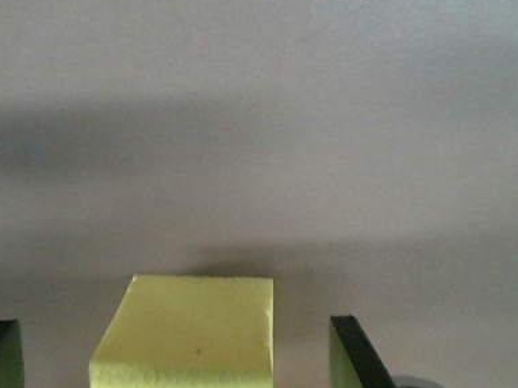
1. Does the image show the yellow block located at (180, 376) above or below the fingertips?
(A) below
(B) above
(A) below
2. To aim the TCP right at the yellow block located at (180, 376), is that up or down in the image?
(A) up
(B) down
(B) down
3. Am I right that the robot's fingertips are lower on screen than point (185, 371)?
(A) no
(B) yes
(A) no
